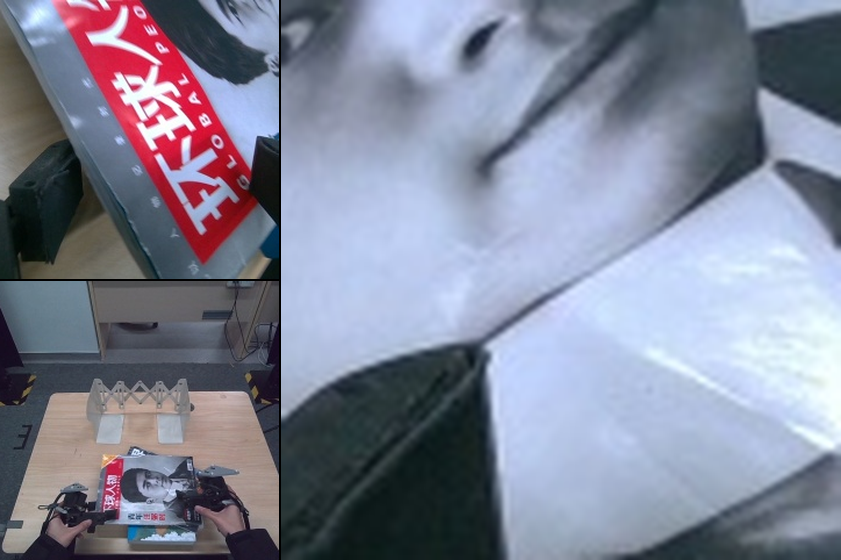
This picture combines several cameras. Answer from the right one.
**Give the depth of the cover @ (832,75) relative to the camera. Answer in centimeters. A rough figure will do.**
12

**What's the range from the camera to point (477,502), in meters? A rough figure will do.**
0.09

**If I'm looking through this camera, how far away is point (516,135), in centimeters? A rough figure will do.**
14

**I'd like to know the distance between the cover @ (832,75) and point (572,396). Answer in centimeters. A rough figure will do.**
4

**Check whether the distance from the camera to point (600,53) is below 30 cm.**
Yes

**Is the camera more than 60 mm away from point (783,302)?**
Yes

